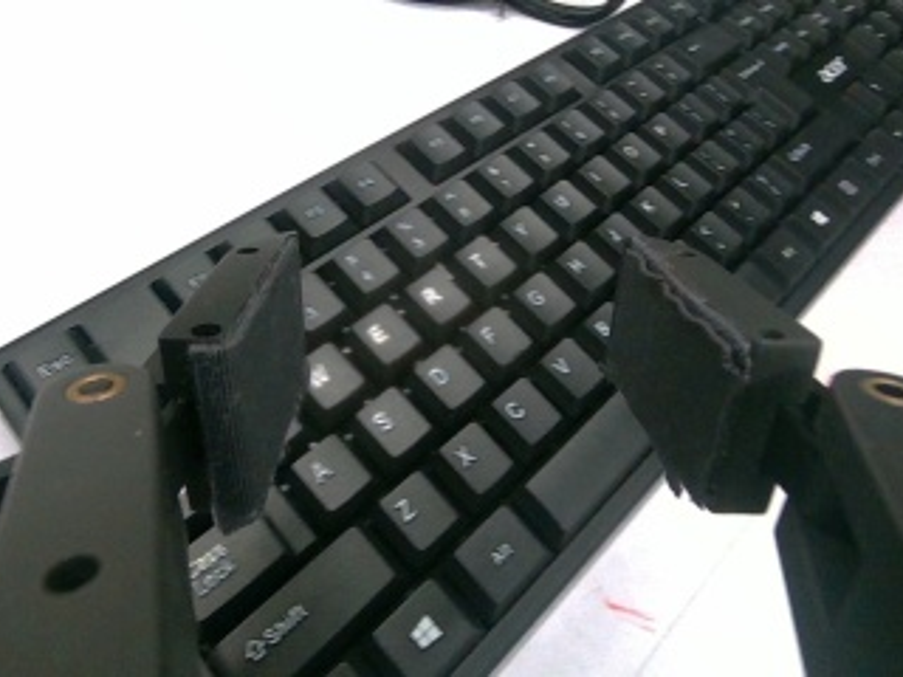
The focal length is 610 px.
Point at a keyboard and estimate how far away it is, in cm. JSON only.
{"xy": [726, 125], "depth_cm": 22.2}
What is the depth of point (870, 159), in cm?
22.8
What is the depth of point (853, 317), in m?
0.214
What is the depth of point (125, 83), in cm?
21.2
